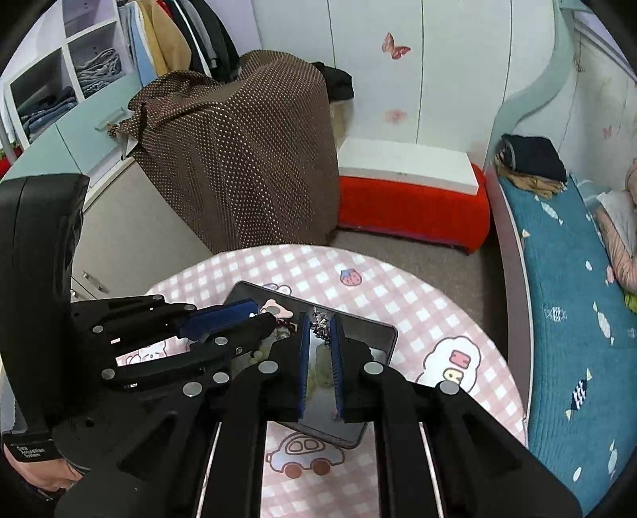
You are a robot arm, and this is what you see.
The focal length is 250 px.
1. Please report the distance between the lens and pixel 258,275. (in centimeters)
30.0
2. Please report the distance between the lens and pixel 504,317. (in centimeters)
82.6
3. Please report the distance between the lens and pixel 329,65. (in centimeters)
87.5
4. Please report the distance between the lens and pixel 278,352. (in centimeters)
9.1
